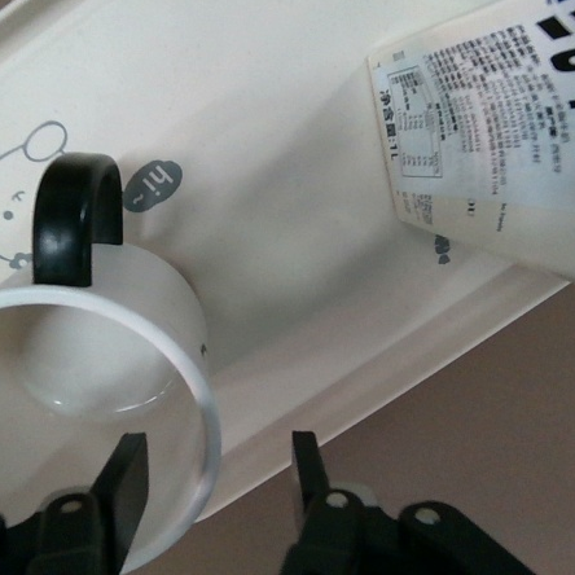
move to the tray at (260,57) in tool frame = Right 14 millimetres / up 143 millimetres / forward 48 millimetres
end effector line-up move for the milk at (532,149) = Right 83 millimetres / up 96 millimetres
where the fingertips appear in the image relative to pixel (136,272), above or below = Below
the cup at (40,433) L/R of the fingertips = Left
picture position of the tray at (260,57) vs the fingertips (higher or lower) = Higher
